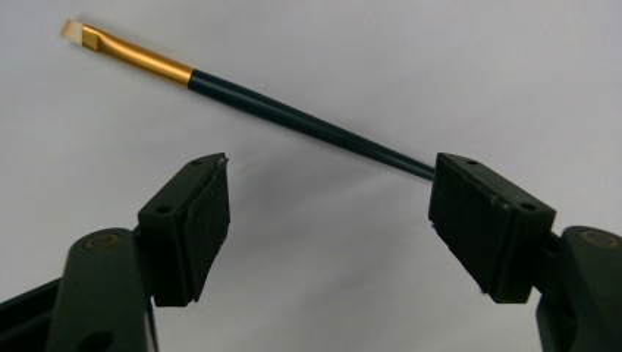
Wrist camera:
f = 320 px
Please estimate how far the point at (56, 261) lies from the brush @ (250, 100). [metres]
roughly 0.098 m
Camera-to-point at (299, 37) range (metres)?
roughly 0.115 m
How far from the camera would you say the point at (187, 63) is (metres)?
roughly 0.112 m
How far is the point at (220, 288) located from the point at (299, 37) (metres)?
roughly 0.105 m
